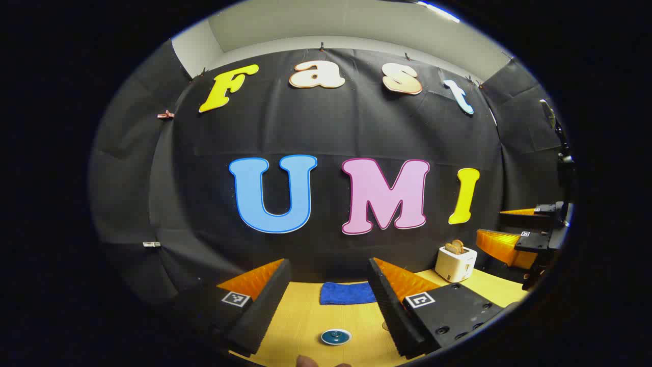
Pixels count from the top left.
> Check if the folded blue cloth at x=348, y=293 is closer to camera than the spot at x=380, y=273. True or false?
false
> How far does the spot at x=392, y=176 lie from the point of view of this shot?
21.1 inches, roughly.
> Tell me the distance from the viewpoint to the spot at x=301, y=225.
That's 21.5 inches.
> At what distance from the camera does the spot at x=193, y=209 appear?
Looks like 21.0 inches.
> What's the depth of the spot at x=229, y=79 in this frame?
About 21.9 inches.
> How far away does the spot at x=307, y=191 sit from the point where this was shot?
About 21.4 inches from the camera.
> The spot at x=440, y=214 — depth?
Approximately 21.4 inches.
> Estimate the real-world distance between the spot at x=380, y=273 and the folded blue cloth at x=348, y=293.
Estimated: 23.9 inches.
